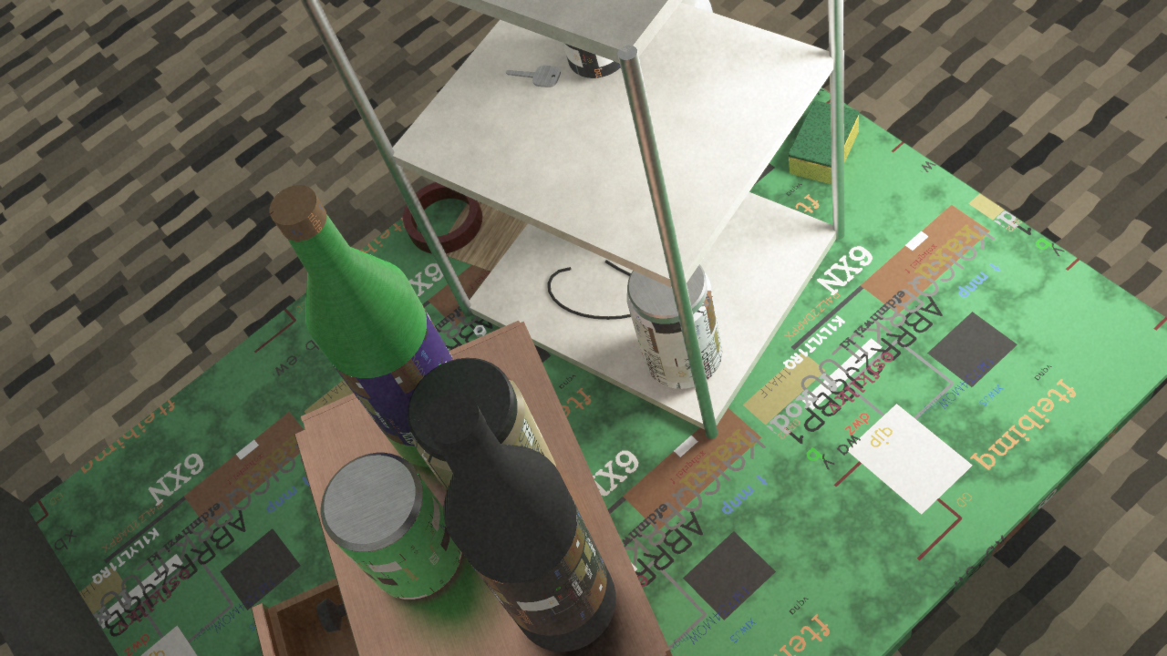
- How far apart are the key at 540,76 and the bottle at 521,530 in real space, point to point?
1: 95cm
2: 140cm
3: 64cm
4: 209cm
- 3
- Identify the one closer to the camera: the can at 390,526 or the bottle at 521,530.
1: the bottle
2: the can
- 1
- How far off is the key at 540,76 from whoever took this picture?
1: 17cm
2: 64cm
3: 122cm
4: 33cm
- 3
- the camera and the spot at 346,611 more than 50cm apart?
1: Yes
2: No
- 1
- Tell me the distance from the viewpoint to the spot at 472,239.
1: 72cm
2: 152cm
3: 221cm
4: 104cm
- 2
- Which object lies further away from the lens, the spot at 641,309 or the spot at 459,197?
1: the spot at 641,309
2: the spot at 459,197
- 2
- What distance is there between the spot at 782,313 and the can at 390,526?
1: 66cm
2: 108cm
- 1
